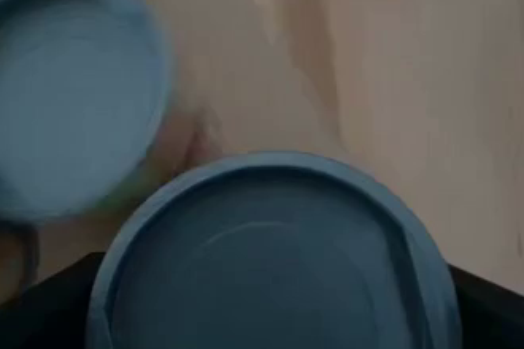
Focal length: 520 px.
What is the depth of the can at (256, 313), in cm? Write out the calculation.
True size ≈ 6.3 cm
Edge pixels: (89, 313), (458, 313)
Size in pixels = 458 − 89 = 369 px
Distance = focal length × true size ÷ size in pixels = 520 × 6.3 ÷ 369 = 8.9 cm
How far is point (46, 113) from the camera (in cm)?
13.0
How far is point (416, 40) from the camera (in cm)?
31.9
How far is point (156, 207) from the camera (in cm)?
9.2
